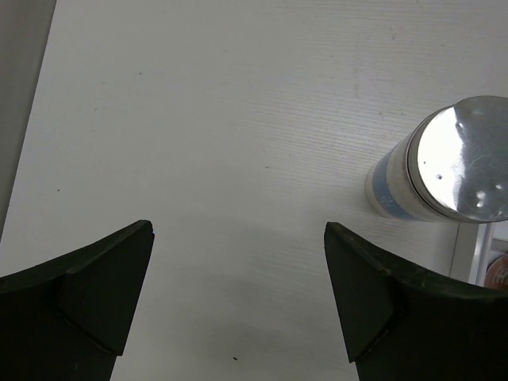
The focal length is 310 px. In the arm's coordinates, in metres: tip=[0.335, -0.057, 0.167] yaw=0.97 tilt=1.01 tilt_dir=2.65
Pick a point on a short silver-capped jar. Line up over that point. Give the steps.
Short silver-capped jar: at (445, 172)
Spot straight below the gripper: (272, 229)
Error right in the picture ≈ 0.095 m
Error up in the picture ≈ 0.025 m
Picture right, in the arm's axes = (cos(yaw), sin(yaw)) = (cos(0.97), sin(0.97)) = (0.565, 0.825)
Picture up, in the arm's axes = (-sin(yaw), cos(yaw)) = (-0.825, 0.565)
Move = error right × picture right + error up × picture up = 0.095 × (0.565, 0.825) + 0.025 × (-0.825, 0.565) = (0.033, 0.092) m
Target = tip + move = (0.335, -0.057) + (0.033, 0.092) = (0.368, 0.035) m
Distance to move = √(0.033² + 0.092²) = 0.098 m
Lined up already (within 0.02 m)? 0.098 ≥ 0.02, so no
